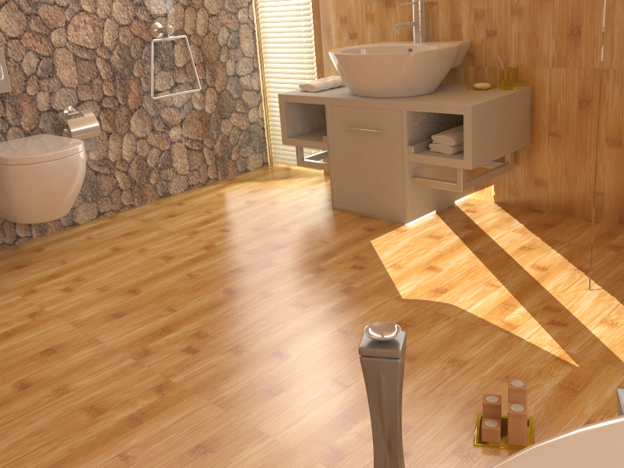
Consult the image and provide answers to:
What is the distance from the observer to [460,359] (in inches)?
82.8

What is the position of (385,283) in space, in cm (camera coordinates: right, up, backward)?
(28, -18, -266)

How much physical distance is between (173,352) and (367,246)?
3.55ft

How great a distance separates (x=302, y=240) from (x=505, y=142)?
994 millimetres

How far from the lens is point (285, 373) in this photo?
2.10m

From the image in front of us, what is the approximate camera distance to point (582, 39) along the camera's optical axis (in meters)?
2.95

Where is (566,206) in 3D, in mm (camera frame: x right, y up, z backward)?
(1158, 127, -3228)

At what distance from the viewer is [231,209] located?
3.70 metres

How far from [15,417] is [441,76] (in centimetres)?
224

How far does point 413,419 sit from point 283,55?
9.43 ft

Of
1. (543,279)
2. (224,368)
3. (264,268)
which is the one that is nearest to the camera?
(224,368)

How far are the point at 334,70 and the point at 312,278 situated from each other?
64.0 inches

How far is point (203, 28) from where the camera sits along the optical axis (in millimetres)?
3961

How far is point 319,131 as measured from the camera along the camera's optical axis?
3.76 m

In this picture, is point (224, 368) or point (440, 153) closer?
point (224, 368)

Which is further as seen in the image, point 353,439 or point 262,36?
point 262,36

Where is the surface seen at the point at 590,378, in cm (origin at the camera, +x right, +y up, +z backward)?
(76, -40, -196)

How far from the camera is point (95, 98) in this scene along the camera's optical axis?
3.56 meters

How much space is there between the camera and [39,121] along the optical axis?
3.37 metres

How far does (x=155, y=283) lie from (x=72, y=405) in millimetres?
871

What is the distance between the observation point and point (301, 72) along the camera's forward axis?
414 centimetres

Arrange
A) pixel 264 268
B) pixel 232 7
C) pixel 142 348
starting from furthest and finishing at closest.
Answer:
pixel 232 7, pixel 264 268, pixel 142 348

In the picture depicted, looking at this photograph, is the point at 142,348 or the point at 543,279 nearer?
the point at 142,348
